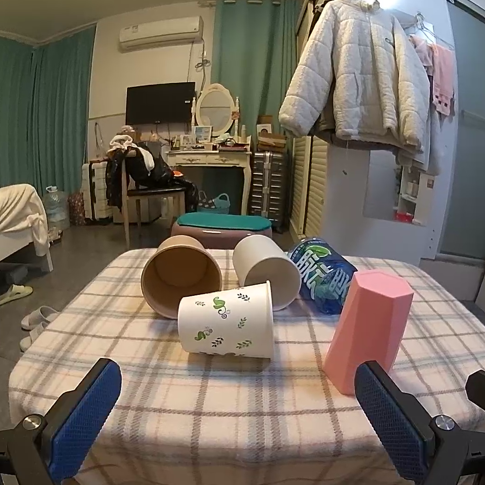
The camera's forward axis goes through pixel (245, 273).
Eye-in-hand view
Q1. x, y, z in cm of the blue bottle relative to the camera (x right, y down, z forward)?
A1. (10.0, -0.7, 31.2)

